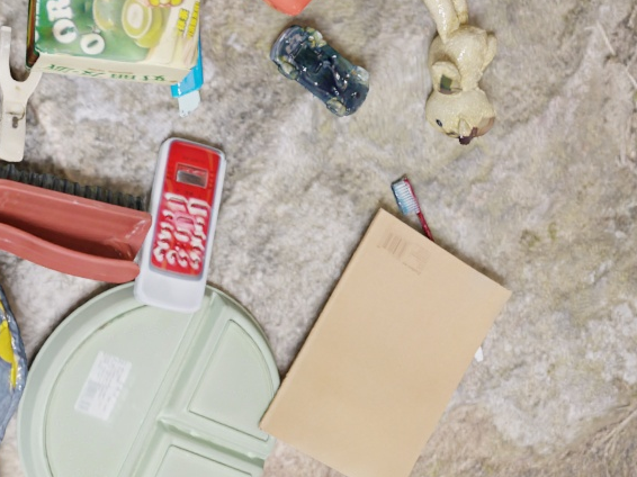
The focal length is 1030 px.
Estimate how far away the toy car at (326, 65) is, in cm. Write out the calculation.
Edges: (278, 36), (364, 101)
Physical size across the view: about 8.7 cm
Apparent size = sqrt((364 - 278)^2 + (101 - 36)^2) = 108 px
Depth = focal length * physical size / apparent size = 1030 * 8.7 / 108 = 83.0 cm
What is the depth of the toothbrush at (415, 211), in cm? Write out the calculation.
Edges: (397, 178), (477, 362)
Physical size across the view: about 17.5 cm
Apparent size = sqrt((477 - 397)^2 + (362 - 178)^2) = 201 px
Depth = focal length * physical size / apparent size = 1030 * 17.5 / 201 = 89.7 cm
